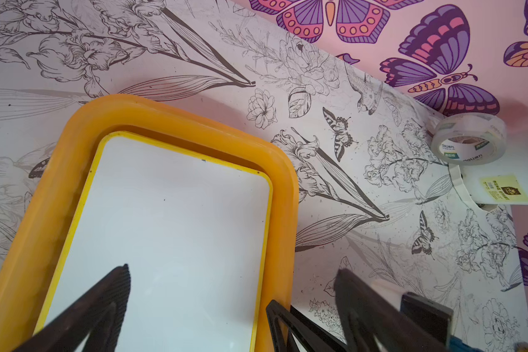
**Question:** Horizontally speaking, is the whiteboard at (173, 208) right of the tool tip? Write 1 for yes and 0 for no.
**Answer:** 0

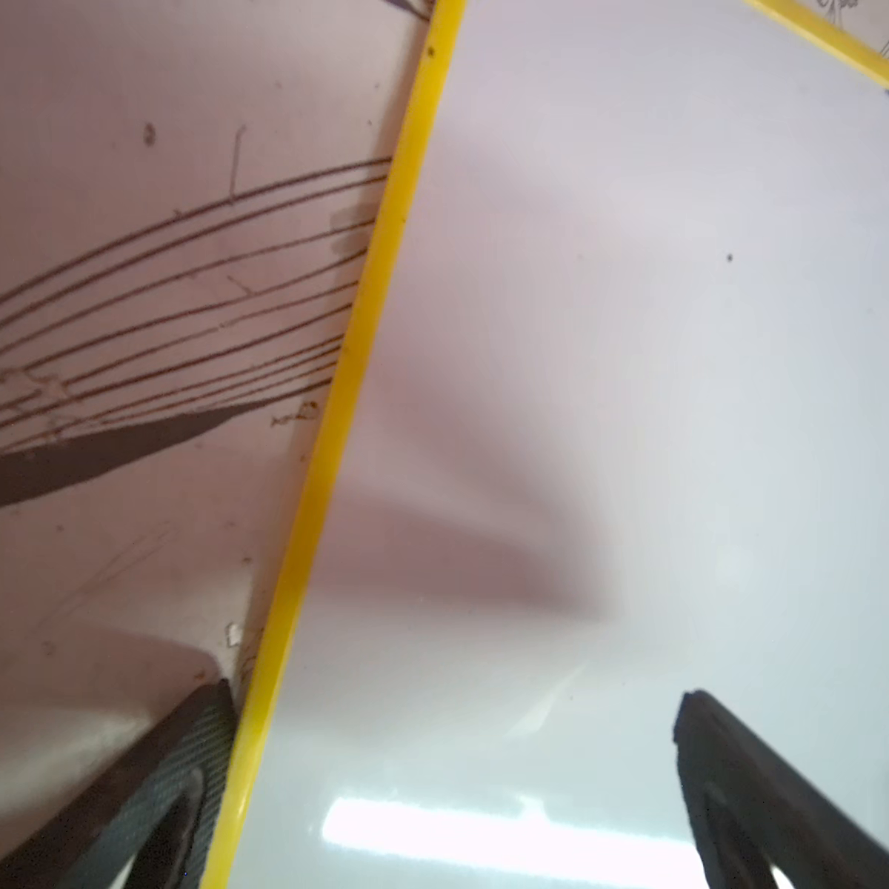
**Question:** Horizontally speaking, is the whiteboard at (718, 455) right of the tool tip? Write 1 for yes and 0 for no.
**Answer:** 1

